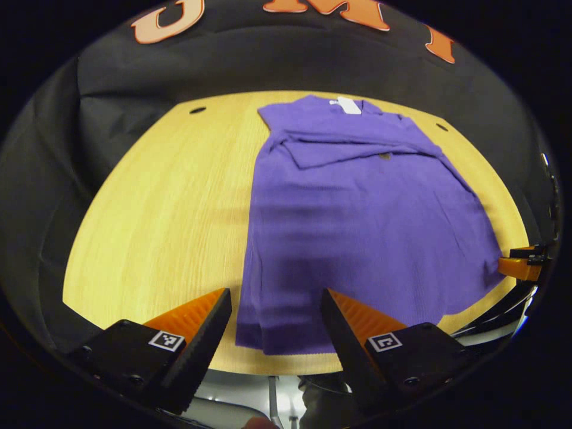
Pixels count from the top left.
Which one is closer up, the spot at (226,272) or the purple garment at (363,221)? -> The spot at (226,272).
depth check: the spot at (225,140) beyond the wooden table at (161,214)? -> Yes.
Measure the straight-line distance from the spot at (226,272) to the wooden table at (161,214). -> 156 mm.
Looking at this photo, what's the depth of the spot at (141,338)? -> 52 mm.
how far away is the spot at (299,98) from the camera in this shot -> 520 mm.
